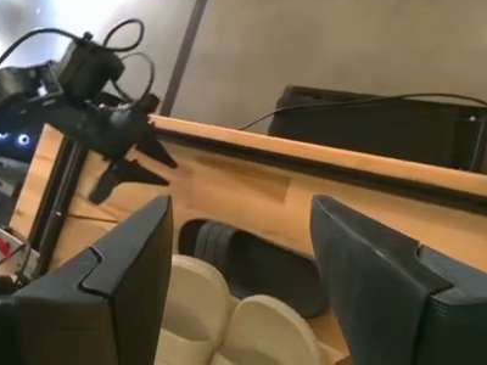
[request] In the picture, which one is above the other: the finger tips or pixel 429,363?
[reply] The finger tips appear above pixel 429,363 in the picture.
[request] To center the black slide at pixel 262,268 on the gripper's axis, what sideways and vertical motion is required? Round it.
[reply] Go 5 centimeters to the right and 28 centimeters down.
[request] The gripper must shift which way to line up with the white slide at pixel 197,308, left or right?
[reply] Left, that's it.
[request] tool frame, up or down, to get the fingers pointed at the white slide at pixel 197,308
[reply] For pointing at the white slide at pixel 197,308, the required vertical shift in the gripper's frame is down.
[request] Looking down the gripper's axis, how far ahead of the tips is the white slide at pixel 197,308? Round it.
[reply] Approximately 16 centimeters.
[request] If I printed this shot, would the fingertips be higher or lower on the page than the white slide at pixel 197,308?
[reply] In the shot, the fingertips appear higher than the white slide at pixel 197,308.
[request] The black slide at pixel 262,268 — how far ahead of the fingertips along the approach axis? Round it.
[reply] Approximately 33 centimeters.
